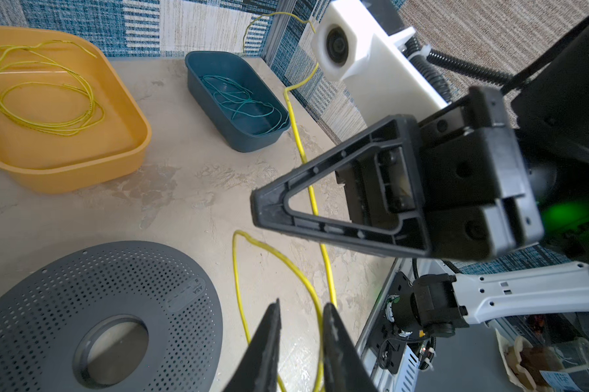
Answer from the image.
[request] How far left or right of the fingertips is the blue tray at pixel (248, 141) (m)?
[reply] Roughly 0.107 m left.
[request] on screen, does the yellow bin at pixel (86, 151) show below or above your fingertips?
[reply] In the picture, the yellow bin at pixel (86, 151) is above the fingertips.
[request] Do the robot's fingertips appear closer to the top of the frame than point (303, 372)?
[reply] Yes.
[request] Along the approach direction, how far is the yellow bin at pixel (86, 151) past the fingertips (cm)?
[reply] It's 27.2 cm.
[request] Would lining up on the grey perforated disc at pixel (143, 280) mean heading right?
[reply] no
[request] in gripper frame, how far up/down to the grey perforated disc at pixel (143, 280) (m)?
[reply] You'd move 0.106 m down.
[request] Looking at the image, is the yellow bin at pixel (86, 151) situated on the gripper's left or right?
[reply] Left, that's it.
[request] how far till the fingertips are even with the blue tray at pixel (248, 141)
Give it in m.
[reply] 0.393 m along the approach axis.
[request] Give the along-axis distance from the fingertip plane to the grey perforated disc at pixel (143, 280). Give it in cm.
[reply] 11.7 cm along the approach axis.
